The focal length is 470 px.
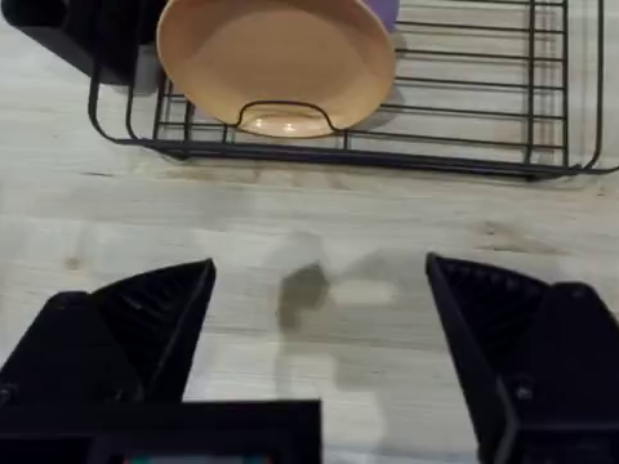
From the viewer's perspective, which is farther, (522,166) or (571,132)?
(571,132)

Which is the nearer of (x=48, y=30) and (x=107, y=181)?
(x=48, y=30)

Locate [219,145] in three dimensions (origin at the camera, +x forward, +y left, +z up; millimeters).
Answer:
(372, 71, 69)

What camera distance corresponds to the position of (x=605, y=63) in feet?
1.390

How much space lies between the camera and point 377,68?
0.352 meters

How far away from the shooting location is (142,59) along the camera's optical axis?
423 mm

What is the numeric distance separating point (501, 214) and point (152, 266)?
1.021ft

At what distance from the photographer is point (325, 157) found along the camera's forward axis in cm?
41.8

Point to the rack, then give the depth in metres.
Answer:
(530,88), 0.419 metres

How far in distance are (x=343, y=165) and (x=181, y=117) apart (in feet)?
0.518

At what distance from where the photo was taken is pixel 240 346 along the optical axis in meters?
0.410

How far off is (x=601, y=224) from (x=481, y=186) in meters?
0.107

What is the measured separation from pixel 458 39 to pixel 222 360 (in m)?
0.360

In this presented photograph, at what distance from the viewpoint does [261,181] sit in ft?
1.403

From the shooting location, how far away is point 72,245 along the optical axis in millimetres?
431

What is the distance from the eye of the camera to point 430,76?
43.0cm

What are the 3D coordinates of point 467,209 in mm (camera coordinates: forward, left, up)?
(413, -139, 20)

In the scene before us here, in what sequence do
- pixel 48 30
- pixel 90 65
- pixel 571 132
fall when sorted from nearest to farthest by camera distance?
pixel 48 30
pixel 90 65
pixel 571 132
